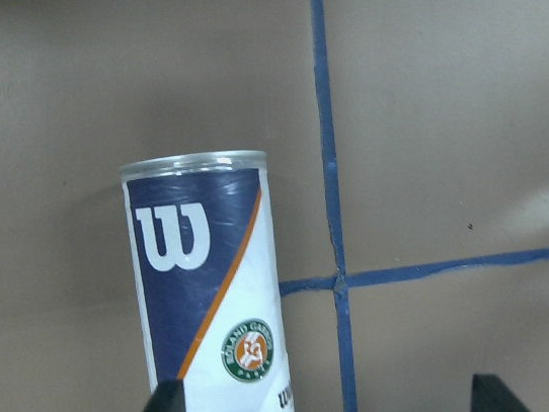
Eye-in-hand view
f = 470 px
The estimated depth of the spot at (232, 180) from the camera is 8.7 inches.
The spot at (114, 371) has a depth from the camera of 10.9 inches.
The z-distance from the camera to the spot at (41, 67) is 10.5 inches.
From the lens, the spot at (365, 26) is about 12.4 inches away.
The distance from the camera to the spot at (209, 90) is 11.4 inches.
